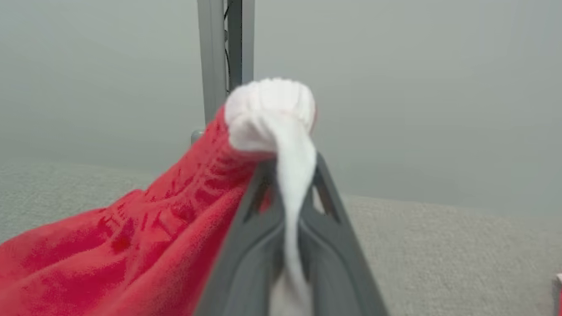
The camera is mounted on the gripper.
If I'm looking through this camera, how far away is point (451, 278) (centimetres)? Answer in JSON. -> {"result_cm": 26.3}
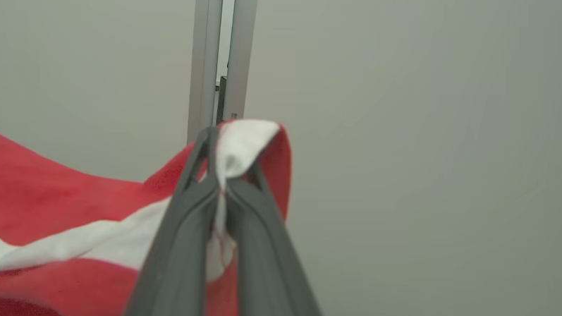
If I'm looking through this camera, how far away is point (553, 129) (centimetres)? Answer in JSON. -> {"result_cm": 49.3}
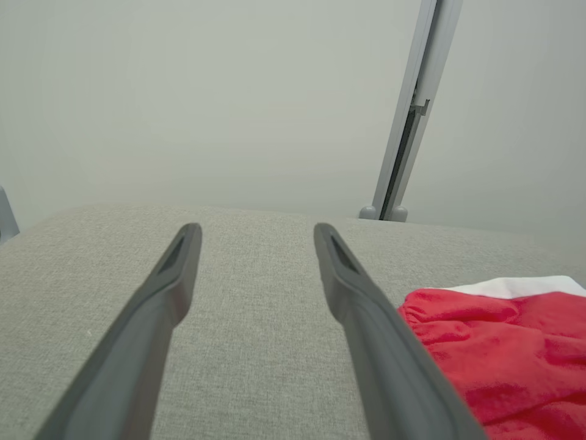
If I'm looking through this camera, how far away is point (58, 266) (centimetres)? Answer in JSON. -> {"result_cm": 28.5}
